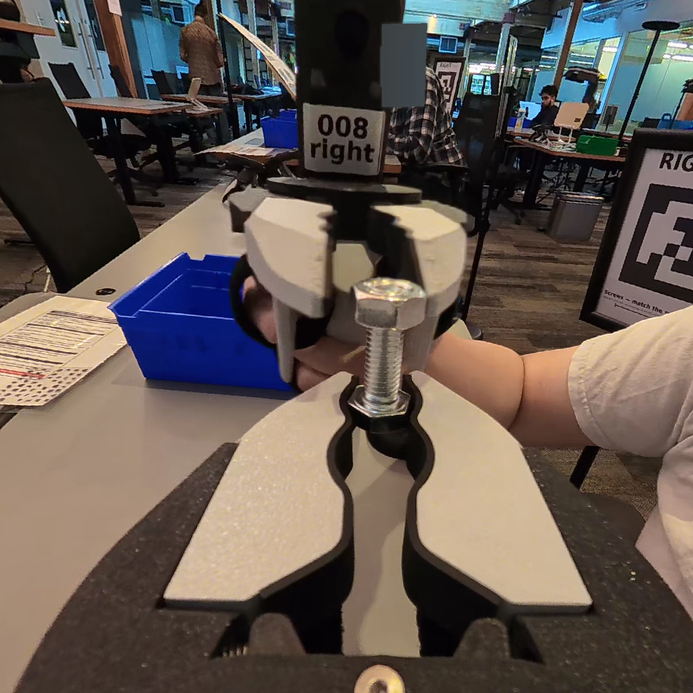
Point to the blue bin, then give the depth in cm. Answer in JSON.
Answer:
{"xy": [190, 332], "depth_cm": 51.1}

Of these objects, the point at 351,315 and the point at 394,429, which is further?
the point at 351,315

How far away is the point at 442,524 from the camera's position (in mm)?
71

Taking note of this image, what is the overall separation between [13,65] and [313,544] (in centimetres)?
355.3

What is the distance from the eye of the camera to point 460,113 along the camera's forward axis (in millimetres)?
2389

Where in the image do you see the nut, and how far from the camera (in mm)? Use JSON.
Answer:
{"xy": [378, 403], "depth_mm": 110}

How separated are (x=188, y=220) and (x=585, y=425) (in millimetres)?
1299

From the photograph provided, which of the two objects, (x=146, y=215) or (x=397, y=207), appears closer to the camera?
(x=397, y=207)

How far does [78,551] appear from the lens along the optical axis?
342 mm

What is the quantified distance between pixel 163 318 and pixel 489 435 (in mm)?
476

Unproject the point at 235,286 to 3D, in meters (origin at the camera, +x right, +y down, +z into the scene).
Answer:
(-0.048, -0.025, 0.197)

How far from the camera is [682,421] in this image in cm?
29.1

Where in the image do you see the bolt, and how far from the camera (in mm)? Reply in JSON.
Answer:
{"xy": [384, 352], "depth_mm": 104}

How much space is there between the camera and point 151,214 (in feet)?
13.25

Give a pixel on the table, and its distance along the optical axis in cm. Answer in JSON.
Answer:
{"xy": [51, 469], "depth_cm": 42.0}

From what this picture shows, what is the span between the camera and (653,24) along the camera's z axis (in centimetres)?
480.1

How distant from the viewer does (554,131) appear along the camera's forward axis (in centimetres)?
472.8

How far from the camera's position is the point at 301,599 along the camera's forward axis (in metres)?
0.06

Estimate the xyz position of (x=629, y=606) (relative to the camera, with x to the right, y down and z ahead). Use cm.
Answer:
(4.3, 4.0, 5.5)

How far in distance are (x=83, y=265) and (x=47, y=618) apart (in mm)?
1068

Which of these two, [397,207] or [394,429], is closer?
[394,429]
